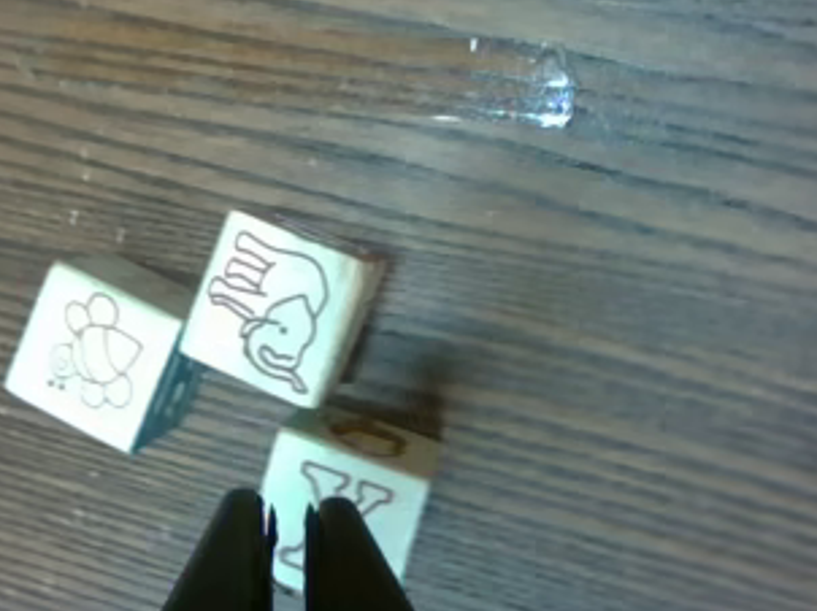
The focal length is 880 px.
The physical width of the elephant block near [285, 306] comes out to 3.2 centimeters.
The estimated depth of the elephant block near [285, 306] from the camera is 16.8 centimeters.
